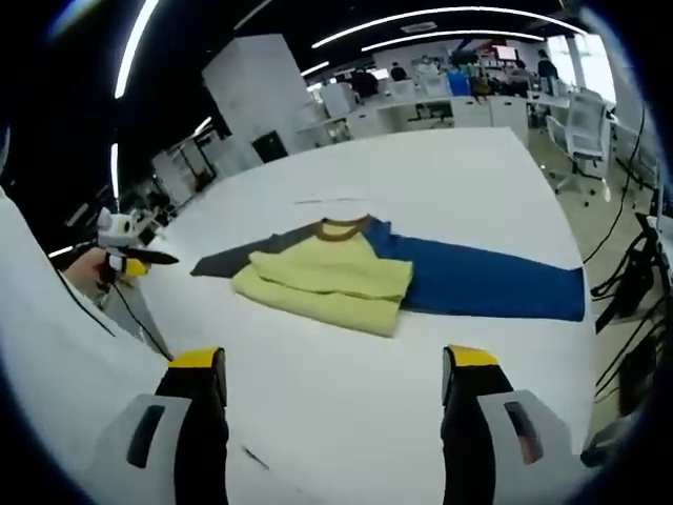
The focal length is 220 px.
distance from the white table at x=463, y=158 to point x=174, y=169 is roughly 631.4 cm
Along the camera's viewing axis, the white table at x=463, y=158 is 53.6 cm out.
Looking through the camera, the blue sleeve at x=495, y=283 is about 24.8 cm away.
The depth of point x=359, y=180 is 64.7 cm.
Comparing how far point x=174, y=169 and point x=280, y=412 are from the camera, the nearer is point x=280, y=412.
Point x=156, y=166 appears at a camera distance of 406.0 cm.
